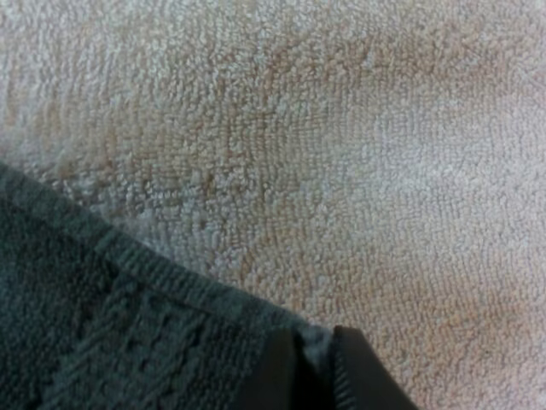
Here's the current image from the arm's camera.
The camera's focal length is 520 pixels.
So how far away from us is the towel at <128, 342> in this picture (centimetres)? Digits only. 14.1
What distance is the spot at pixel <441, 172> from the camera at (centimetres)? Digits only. 17.4
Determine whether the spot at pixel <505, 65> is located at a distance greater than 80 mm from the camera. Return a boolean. true
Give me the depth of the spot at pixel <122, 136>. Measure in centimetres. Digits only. 14.3
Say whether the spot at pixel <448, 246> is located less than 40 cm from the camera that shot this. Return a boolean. true
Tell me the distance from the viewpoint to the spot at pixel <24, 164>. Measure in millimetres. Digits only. 135
